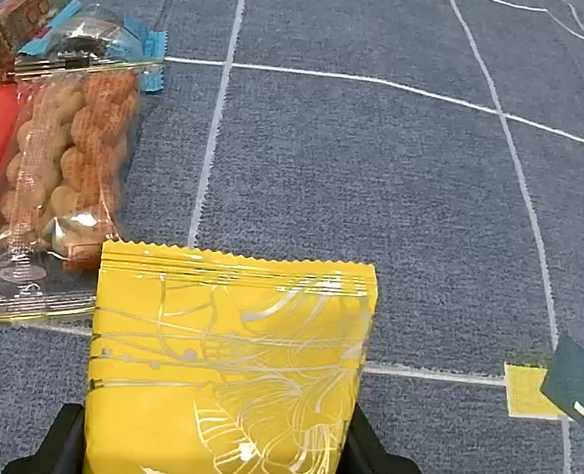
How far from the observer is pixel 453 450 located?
0.125 m

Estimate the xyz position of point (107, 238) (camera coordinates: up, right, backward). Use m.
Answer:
(0.000, -0.051, -0.129)

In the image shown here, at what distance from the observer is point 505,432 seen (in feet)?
0.426

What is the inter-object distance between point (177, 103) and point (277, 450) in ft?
0.455

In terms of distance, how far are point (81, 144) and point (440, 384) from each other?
13.3 centimetres

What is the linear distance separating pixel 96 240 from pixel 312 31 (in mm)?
154

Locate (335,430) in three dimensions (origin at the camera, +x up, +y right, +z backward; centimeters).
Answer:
(-4.2, 1.1, -10.0)

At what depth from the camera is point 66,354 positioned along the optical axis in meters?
0.123

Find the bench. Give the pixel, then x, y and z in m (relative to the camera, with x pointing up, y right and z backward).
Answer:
(446,150), at (0.036, 0.064, -0.190)

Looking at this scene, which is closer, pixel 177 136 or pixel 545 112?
pixel 177 136

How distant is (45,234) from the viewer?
0.416 ft

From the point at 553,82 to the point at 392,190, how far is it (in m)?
0.153

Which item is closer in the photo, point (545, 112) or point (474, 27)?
point (545, 112)

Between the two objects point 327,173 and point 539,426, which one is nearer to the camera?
point 539,426

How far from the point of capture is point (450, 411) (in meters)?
0.131

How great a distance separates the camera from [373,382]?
133mm

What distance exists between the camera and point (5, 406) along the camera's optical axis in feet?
0.366

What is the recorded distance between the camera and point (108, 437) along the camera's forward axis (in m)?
0.094
